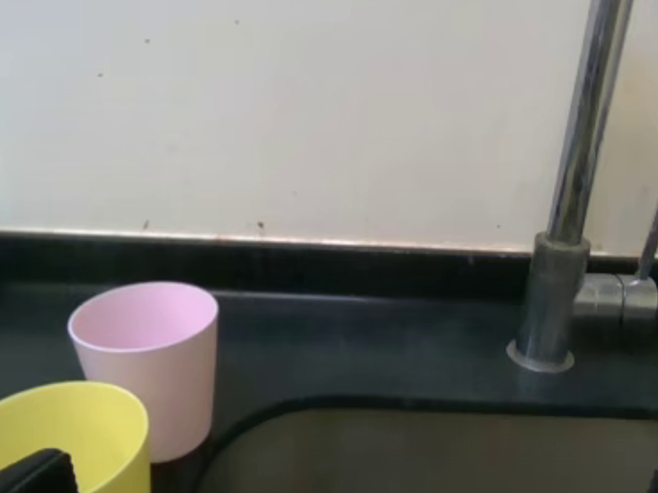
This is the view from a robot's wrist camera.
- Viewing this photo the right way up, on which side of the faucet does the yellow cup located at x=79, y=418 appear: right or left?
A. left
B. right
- A.
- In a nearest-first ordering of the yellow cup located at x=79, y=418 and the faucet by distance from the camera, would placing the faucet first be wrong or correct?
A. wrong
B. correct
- A.
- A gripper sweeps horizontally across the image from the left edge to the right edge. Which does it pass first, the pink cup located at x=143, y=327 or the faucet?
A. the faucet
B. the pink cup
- B.
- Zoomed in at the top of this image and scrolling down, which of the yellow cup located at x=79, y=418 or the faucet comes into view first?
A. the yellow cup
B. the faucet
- B.
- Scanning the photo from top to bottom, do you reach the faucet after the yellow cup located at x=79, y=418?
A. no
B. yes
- A.
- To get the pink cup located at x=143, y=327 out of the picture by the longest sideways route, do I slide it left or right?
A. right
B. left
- A.
